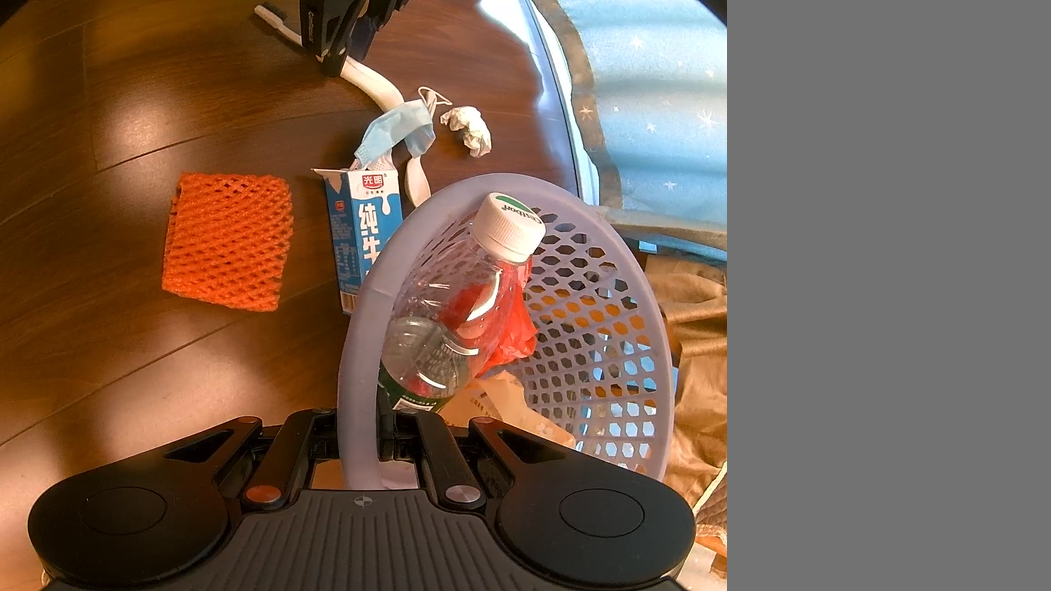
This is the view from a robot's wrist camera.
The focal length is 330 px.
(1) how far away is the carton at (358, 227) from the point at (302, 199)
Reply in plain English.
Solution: About 5.4 cm apart.
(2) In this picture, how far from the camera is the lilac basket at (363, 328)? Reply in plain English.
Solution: Depth: 9.9 cm.
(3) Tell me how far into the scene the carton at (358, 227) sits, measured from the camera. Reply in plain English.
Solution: 24.0 cm.
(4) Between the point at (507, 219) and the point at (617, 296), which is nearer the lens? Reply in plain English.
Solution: It's the point at (507, 219).
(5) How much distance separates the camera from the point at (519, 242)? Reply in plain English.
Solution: It's roughly 10.7 cm from the lens.
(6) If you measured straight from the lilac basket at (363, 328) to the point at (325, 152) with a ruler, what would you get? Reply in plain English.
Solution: Roughly 21.3 cm in a straight line.
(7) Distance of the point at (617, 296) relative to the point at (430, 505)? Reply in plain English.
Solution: I get 18.6 cm.
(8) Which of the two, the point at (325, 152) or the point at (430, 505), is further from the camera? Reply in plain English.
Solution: I think the point at (325, 152).
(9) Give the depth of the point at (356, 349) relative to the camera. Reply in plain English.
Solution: Roughly 9.7 cm from the viewpoint.
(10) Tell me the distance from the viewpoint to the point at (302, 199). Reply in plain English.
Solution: 25.4 cm or so.
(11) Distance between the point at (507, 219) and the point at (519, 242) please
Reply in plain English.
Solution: The distance is about 0.9 cm.
